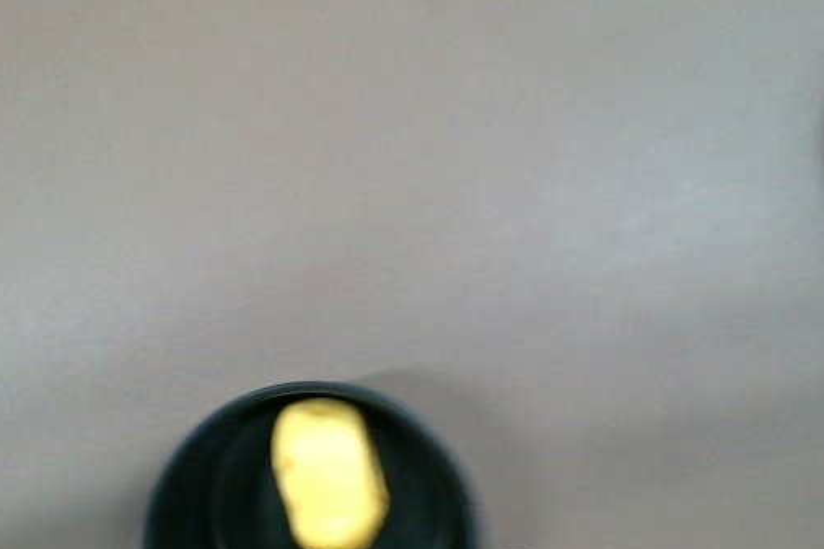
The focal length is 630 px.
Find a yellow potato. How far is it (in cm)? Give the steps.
Position in the image: (329, 474)
Edge pixels: (281, 492), (377, 463)
Size in pixels = sqrt((377 - 281)**2 + (492 - 463)**2) = 100 px
Real size ~ 5.5 cm
Depth = focal length * real size / size in pixels = 630 * 5.5 / 100 = 34.6 cm
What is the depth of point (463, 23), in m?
0.395
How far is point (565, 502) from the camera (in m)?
0.395
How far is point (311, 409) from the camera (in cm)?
34.7
